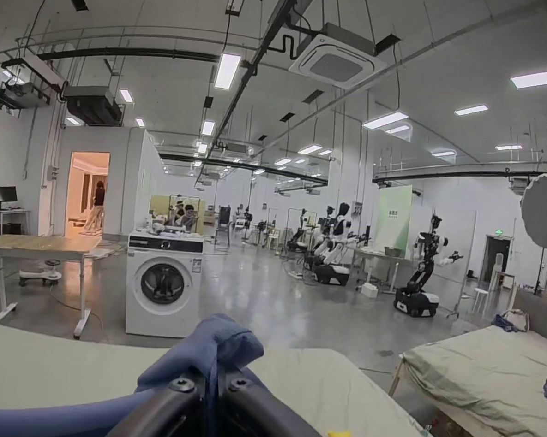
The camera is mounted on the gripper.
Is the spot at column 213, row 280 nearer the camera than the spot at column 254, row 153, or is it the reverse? The spot at column 213, row 280.
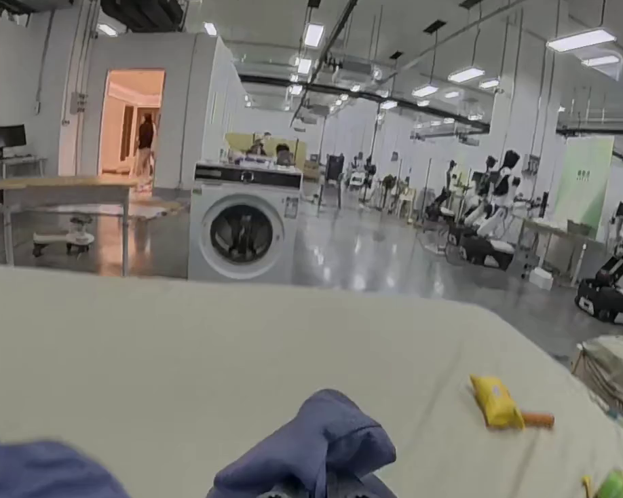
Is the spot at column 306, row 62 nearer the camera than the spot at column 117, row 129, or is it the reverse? The spot at column 117, row 129.
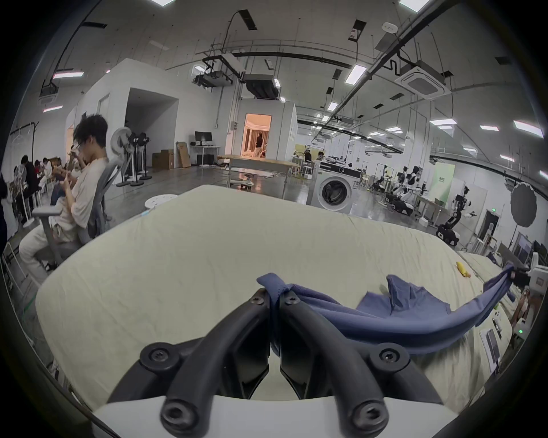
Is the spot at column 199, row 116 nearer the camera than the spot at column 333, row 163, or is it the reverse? The spot at column 333, row 163.
